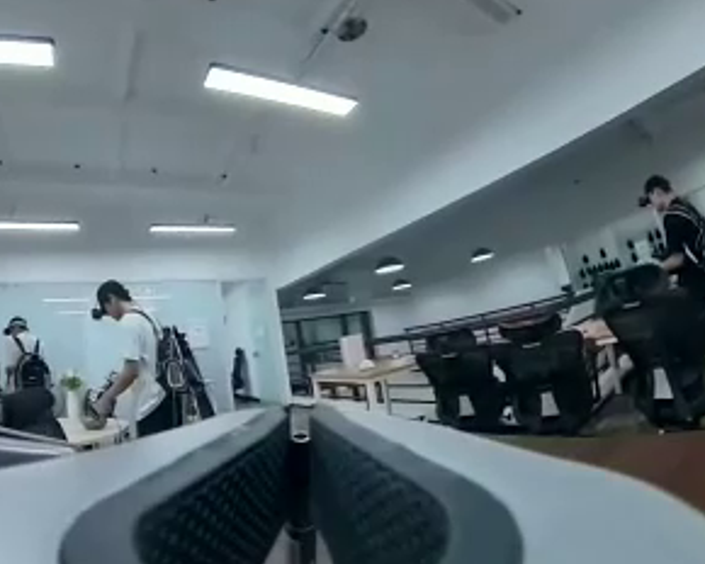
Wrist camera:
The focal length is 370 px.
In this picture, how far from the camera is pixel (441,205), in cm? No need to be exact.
371 cm.
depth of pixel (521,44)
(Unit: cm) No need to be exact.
271 cm.
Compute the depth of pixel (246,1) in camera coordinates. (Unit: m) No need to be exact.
2.33 m.
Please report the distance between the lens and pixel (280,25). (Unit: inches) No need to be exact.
105 in.
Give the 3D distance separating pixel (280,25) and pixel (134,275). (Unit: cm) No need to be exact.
444 cm.
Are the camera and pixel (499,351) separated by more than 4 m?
Nope.
